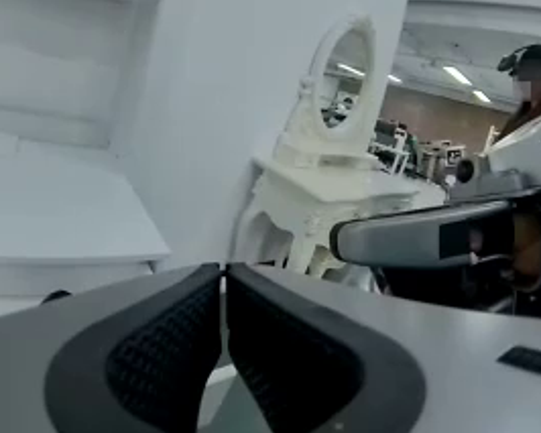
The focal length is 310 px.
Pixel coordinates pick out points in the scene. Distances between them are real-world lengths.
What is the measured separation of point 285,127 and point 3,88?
121.9 centimetres

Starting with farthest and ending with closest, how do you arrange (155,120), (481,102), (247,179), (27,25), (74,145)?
(481,102)
(247,179)
(155,120)
(74,145)
(27,25)

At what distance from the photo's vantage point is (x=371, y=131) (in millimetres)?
1987

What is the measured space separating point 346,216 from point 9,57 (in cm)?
137.1

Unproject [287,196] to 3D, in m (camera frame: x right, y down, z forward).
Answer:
(0.074, -0.085, 1.344)

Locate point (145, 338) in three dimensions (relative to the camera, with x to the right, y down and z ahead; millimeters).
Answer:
(-29, 31, 73)

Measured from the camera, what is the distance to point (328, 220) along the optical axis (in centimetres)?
127.3

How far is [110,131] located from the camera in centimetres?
91.4

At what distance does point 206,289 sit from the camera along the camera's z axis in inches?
4.07

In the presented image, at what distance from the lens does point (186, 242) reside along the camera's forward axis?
1433 millimetres

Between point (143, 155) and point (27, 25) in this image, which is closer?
point (27, 25)

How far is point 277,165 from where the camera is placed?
4.652ft

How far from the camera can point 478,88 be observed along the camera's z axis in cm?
522.4

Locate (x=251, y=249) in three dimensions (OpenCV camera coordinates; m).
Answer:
(-0.099, 0.171, 1.665)

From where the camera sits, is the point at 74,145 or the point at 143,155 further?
the point at 143,155

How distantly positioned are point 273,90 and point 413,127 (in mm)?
5731

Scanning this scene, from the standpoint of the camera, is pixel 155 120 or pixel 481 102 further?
pixel 481 102

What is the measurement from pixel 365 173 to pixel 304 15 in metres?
0.971

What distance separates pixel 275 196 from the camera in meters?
1.405

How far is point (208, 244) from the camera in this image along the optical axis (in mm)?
1543

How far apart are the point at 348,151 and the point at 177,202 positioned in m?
1.036

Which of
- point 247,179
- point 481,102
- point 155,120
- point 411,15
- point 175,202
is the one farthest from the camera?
point 481,102

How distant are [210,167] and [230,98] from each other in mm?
315
